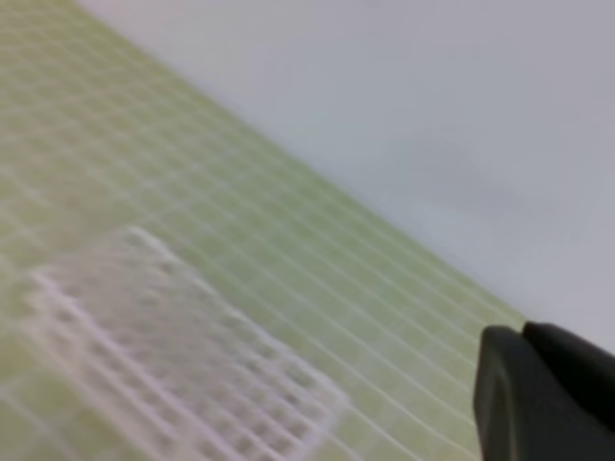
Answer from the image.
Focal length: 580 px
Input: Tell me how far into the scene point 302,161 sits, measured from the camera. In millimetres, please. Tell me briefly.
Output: From the lens, point 302,161 is about 849mm away.
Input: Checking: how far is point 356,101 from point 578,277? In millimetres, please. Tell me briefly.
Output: Measured point to point, point 356,101 and point 578,277 are 351mm apart.
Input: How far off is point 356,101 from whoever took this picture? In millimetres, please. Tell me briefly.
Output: The z-distance from the camera to point 356,101 is 773mm.
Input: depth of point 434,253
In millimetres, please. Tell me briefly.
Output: Seen from the camera, point 434,253 lies at a depth of 778mm.
